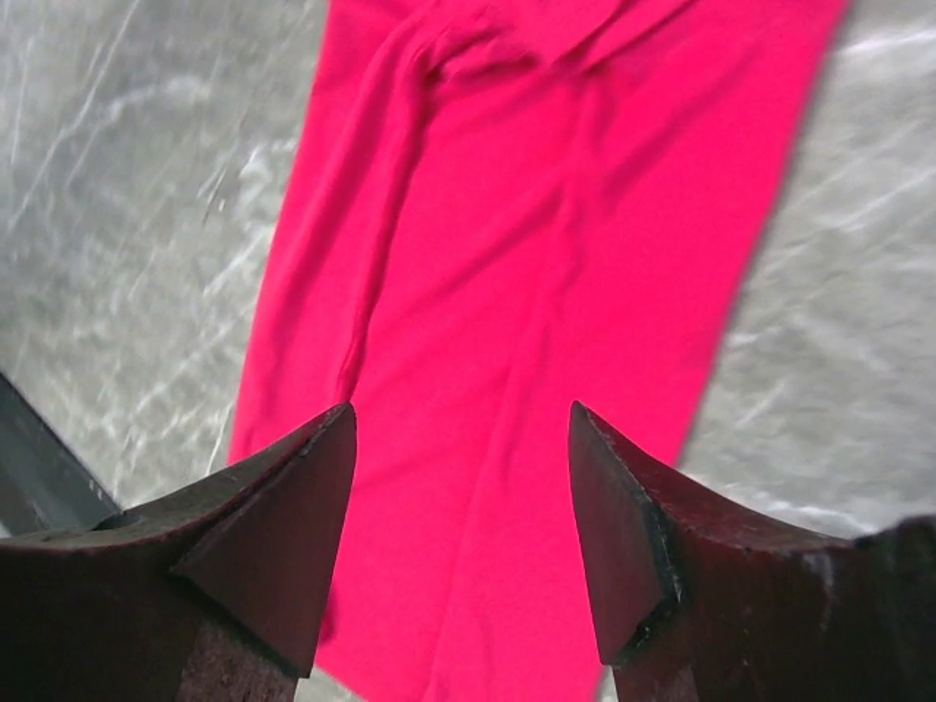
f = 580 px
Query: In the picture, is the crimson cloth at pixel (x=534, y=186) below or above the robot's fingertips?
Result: above
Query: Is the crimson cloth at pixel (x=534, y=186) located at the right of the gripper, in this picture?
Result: yes
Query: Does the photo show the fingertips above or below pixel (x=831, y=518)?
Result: above
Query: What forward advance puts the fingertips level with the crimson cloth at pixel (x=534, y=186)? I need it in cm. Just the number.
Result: 14.6
